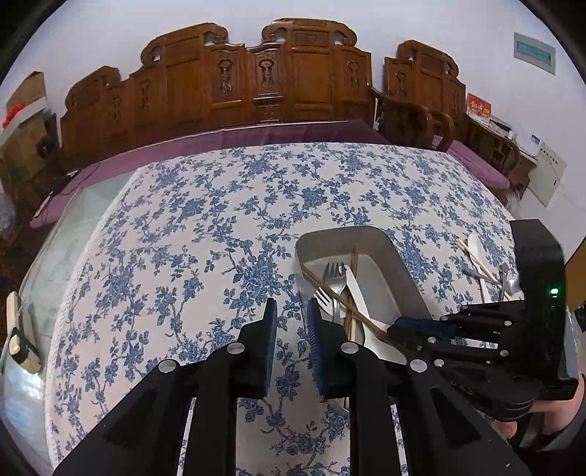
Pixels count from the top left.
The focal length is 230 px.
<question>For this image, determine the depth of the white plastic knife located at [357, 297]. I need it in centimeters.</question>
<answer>24.5 cm.</answer>
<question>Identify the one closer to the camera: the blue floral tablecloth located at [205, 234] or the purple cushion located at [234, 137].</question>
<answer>The blue floral tablecloth.</answer>
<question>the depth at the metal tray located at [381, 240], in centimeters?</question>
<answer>28.3 cm.</answer>
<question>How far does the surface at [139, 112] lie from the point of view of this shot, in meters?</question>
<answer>0.899 m.</answer>
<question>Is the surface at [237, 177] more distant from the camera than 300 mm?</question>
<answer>Yes.</answer>
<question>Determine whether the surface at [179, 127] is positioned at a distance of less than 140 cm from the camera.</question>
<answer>Yes.</answer>
